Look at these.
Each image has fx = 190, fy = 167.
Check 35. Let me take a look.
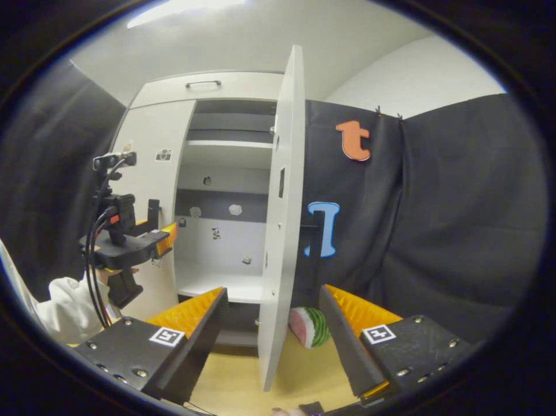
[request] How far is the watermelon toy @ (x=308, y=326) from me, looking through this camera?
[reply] Looks like 60.3 cm.
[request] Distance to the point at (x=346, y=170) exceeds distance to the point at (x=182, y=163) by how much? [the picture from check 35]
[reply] Just about 20.3 cm.
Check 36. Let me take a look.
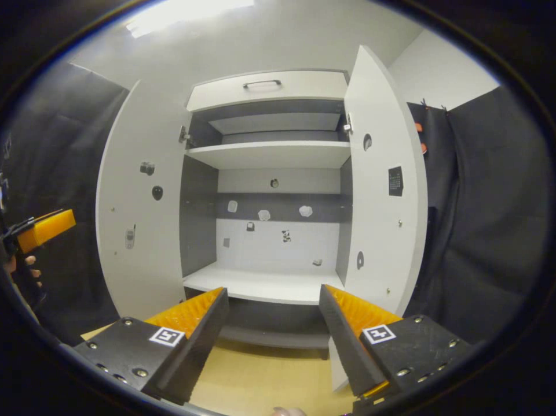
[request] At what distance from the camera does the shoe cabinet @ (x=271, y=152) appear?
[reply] Approximately 51.7 cm.
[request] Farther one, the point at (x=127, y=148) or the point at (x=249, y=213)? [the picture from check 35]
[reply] The farther one is the point at (x=249, y=213).
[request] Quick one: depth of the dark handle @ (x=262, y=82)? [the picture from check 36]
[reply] It's 44.3 cm away.
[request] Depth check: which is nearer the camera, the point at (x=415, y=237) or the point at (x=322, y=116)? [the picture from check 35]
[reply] The point at (x=415, y=237) is in front.
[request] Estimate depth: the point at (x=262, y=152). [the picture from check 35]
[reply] It's roughly 49.1 cm from the lens.
